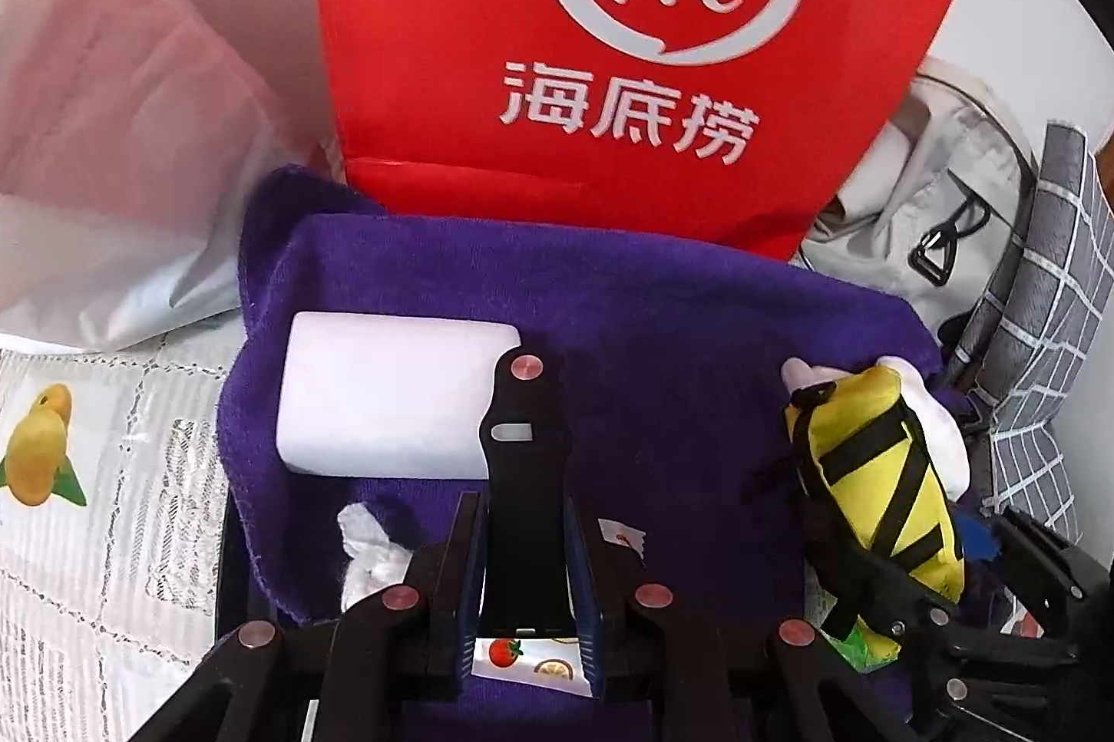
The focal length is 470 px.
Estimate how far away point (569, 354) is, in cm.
19.7
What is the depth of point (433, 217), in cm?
18.0
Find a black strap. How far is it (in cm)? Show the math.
Pixel: (527, 460)
Endpoints: (487, 491), (564, 491)
Size in pixels = 564 - 487 = 77 px
Physical size ≈ 2.0 cm
Distance = focal length * physical size / size in pixels = 470 * 2.0 / 77 = 12.2 cm
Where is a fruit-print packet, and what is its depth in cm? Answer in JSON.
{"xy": [531, 657], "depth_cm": 14.0}
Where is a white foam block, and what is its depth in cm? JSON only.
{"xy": [394, 407], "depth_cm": 14.1}
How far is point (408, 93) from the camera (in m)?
0.143
